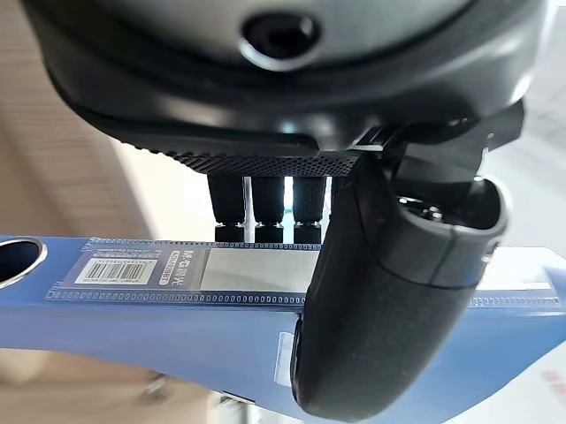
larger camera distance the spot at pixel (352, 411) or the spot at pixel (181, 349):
spot at pixel (181, 349)
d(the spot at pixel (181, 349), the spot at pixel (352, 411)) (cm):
8.2
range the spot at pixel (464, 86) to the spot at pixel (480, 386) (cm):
16.3
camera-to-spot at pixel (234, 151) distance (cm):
6.0
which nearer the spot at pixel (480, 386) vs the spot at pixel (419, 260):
spot at pixel (419, 260)
